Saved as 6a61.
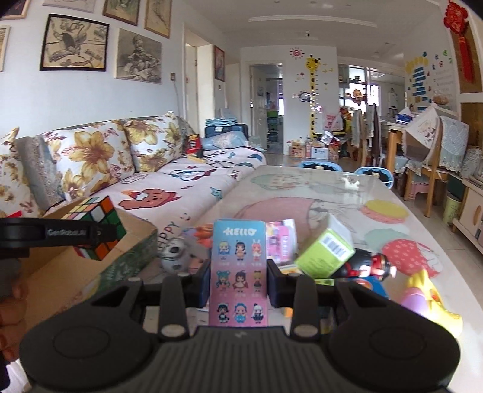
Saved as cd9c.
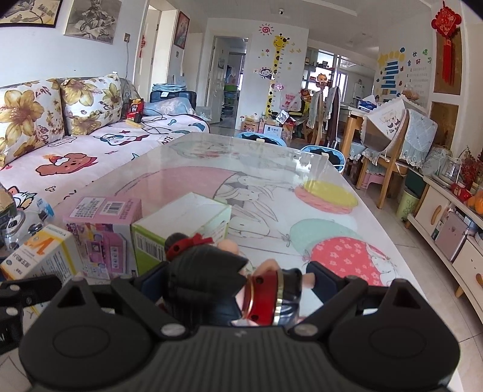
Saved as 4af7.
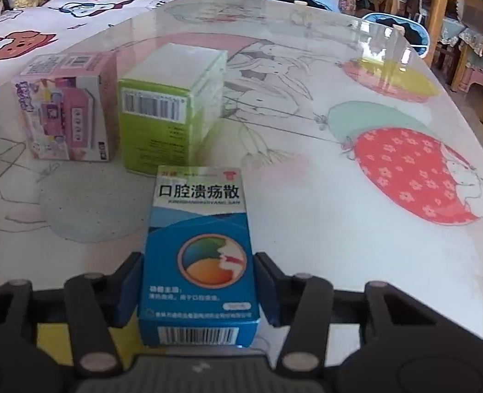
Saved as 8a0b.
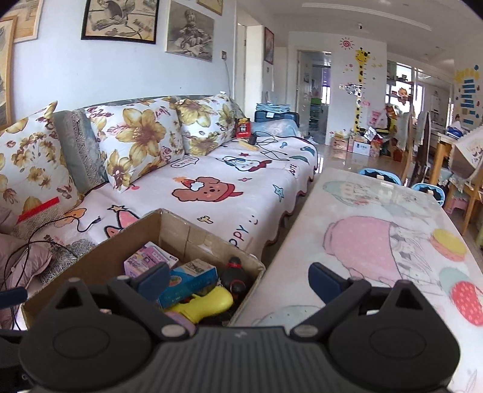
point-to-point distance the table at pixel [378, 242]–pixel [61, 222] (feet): 3
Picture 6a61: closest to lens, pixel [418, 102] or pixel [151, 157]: pixel [151, 157]
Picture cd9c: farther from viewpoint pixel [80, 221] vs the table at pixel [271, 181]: table at pixel [271, 181]
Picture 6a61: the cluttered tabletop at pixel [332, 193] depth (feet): 2
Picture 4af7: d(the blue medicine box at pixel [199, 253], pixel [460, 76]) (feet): 7
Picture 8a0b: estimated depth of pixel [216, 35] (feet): 5
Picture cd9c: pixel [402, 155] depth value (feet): 4
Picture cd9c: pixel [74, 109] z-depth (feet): 3
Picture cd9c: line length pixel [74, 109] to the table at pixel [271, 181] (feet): 4
